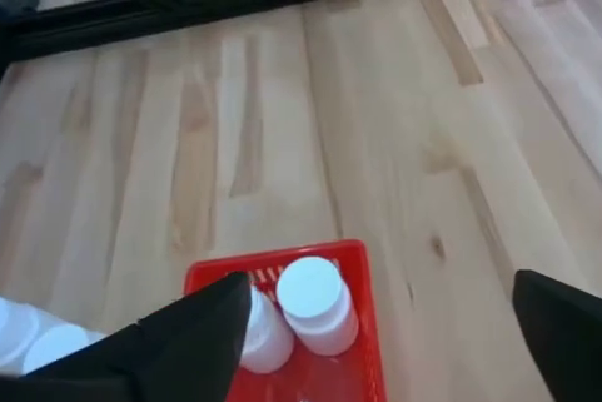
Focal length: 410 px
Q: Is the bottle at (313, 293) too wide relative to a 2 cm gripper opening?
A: Yes.
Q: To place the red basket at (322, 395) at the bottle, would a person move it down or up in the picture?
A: up
